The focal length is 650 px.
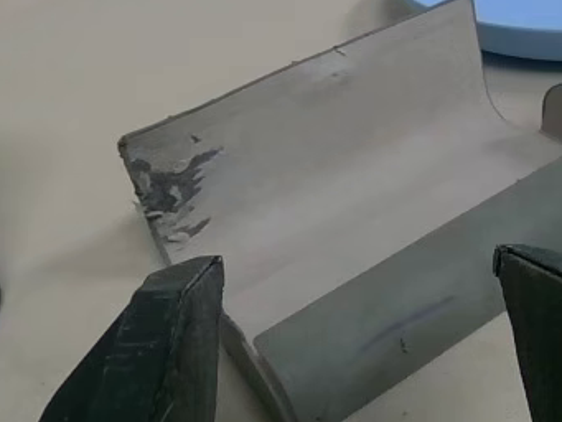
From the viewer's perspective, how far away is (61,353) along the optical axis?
0.197 meters

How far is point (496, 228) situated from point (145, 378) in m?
0.134

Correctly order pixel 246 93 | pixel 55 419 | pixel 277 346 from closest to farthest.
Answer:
pixel 55 419 → pixel 277 346 → pixel 246 93

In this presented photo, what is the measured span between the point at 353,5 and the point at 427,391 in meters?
0.257

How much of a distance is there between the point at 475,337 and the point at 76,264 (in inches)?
5.29

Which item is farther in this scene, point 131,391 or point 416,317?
point 416,317

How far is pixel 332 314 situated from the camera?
161 millimetres

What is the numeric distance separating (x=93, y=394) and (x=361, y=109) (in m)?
0.189

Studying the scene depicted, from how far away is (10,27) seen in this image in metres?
0.414

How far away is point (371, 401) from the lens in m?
0.170

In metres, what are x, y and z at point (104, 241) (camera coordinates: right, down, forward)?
(-0.063, 0.011, 0.234)

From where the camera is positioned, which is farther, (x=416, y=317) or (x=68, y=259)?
(x=68, y=259)

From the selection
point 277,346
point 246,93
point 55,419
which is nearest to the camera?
point 55,419

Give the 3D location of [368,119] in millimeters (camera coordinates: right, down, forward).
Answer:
(33, -34, 244)

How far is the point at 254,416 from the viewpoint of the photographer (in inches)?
6.78

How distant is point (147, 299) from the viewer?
8.0 cm

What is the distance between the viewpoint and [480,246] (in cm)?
17.6

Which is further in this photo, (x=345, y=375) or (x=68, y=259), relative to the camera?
(x=68, y=259)

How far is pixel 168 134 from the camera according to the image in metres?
0.204

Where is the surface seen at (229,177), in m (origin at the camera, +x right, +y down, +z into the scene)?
(-0.017, -0.011, 0.222)

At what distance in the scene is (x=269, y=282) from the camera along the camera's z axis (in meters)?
0.208

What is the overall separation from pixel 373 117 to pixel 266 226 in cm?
5.9

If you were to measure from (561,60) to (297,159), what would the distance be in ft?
0.450
